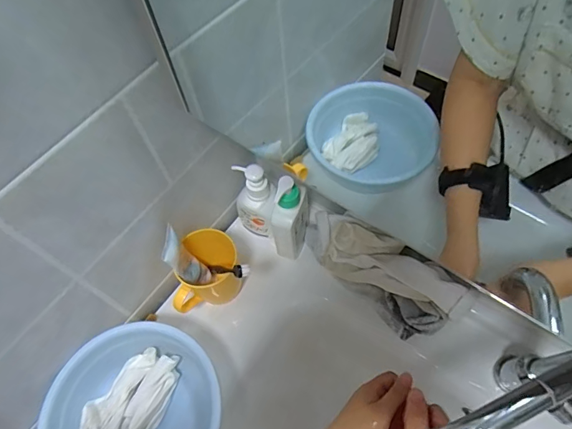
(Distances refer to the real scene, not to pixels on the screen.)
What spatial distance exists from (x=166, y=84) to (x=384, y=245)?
335mm

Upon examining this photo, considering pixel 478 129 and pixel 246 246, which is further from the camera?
pixel 246 246

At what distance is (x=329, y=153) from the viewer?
0.693 metres

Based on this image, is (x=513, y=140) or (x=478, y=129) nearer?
(x=478, y=129)

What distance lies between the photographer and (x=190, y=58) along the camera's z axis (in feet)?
1.396

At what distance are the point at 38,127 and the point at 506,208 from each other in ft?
1.802

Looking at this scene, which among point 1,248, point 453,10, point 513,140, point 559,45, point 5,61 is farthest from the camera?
point 513,140

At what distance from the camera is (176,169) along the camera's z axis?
1.653 ft

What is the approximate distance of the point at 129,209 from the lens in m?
0.466

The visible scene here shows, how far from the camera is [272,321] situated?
0.606 meters

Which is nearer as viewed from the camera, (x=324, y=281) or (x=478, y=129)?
(x=478, y=129)

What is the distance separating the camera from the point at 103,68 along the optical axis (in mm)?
354

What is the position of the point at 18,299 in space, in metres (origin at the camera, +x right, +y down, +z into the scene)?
(-0.263, 0.083, 0.401)

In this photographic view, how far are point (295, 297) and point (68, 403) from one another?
0.323m

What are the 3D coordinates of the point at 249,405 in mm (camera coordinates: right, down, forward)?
(-51, 270, 575)

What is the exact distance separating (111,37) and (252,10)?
175mm

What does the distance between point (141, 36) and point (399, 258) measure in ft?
1.294

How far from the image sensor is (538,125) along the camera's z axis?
1.848 ft

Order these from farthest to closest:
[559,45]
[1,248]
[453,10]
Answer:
[453,10] > [559,45] > [1,248]

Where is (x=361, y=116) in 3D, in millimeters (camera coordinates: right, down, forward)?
(134, -174, 718)

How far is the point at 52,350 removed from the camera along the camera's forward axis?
1.575ft

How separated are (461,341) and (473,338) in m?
0.017

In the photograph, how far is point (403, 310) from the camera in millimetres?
551
